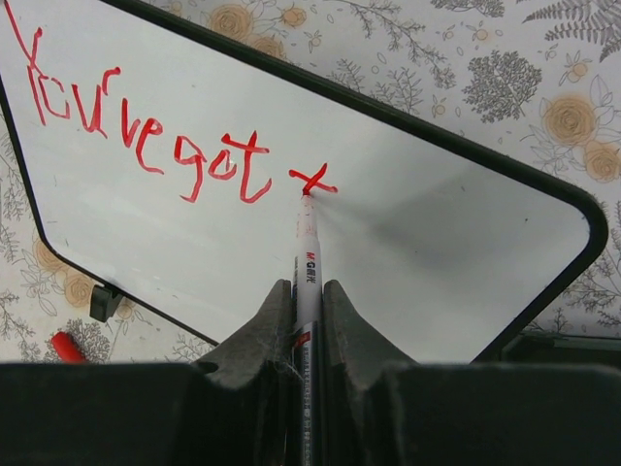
Query: Not the pixel distance, the real one: how far is point (263, 334) from point (572, 149)?
Result: approximately 0.326 m
Query: Looking at this photo, is point (188, 182) farther from the camera than point (480, 371)? Reply YES or NO.
Result: YES
Query: For point (263, 334) and point (141, 53), which is farther from the camera?
Result: point (141, 53)
Query: distance point (343, 41) and point (188, 182)
Result: approximately 0.209 m
Query: Which sits in front relative to the camera, point (280, 401) or point (572, 149)?
Result: point (280, 401)
Query: Tell me the distance between the camera and point (343, 41).
Result: approximately 0.350 m
